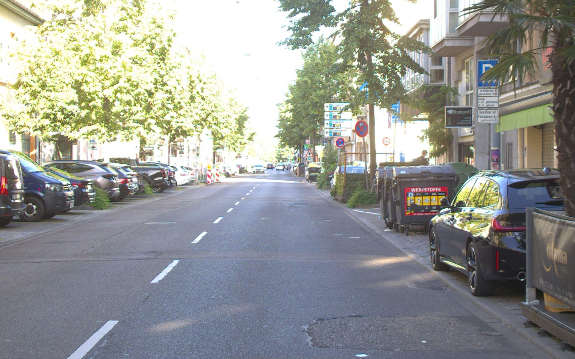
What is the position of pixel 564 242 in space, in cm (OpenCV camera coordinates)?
(237, 56, 871)

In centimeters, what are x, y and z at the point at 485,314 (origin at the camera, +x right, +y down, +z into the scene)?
(212, 146, 1091)

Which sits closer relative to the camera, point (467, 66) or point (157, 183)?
point (467, 66)

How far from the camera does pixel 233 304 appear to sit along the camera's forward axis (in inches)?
451

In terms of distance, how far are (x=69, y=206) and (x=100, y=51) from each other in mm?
18549

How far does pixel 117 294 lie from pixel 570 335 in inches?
225

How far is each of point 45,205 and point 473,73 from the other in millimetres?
19968

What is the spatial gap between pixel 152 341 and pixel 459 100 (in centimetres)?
3435

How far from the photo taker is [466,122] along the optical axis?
37501 mm

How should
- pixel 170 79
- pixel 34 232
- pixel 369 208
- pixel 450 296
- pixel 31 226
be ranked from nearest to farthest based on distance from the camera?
1. pixel 450 296
2. pixel 34 232
3. pixel 31 226
4. pixel 369 208
5. pixel 170 79

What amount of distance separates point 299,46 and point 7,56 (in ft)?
48.2

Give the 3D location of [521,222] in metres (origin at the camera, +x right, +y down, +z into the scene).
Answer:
(2.54, 0.50, 11.05)

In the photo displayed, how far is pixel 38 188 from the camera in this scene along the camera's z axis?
1059 inches

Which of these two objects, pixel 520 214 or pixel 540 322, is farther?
pixel 520 214

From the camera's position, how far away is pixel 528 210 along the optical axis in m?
11.1

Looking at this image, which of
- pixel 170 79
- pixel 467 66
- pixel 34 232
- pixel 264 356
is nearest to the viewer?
pixel 264 356

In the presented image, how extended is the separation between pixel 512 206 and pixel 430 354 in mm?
3146

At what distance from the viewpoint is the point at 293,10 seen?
118ft

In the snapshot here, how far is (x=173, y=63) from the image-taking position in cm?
4705

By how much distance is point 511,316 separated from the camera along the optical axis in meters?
10.5

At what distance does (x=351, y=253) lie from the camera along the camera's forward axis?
17.8 m

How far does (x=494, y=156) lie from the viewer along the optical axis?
37362 mm

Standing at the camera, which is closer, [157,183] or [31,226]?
[31,226]
